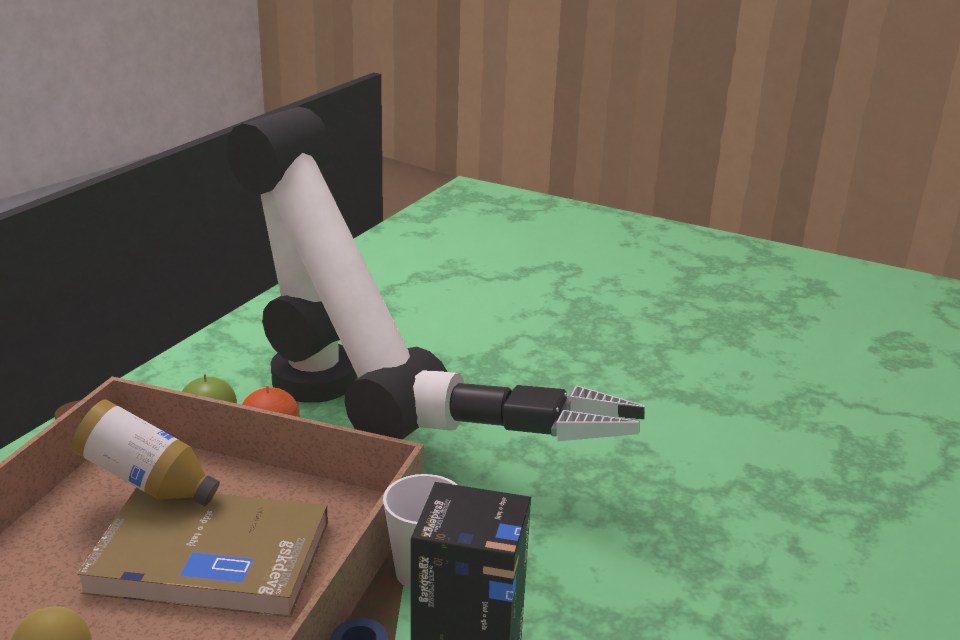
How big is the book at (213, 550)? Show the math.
True size ≈ 21.5 cm
Opposite edges: (101, 538), (312, 561)
Apparent size = √((312 − 101)² + (561 − 538)²) = 212 px
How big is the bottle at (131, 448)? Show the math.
True size ≈ 15.6 cm
Opposite edges: (82, 421), (213, 495)
Apparent size = √((213 − 82)² + (495 − 421)²) = 150 px
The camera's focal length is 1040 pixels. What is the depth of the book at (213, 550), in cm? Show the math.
Depth = focal length × true size / apparent size = 1040 × 21.5 / 212 = 105.5 cm
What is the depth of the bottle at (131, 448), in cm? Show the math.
Depth = focal length × true size / apparent size = 1040 × 15.6 / 150 = 108.2 cm
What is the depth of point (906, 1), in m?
3.411
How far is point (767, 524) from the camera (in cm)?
115.3
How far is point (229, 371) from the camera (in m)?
1.410
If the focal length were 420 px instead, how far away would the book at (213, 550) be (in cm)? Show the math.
Depth = focal length × true size / apparent size = 420 × 21.5 / 212 = 42.6 cm
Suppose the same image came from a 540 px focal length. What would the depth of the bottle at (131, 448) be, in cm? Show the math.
Depth = focal length × true size / apparent size = 540 × 15.6 / 150 = 56.2 cm
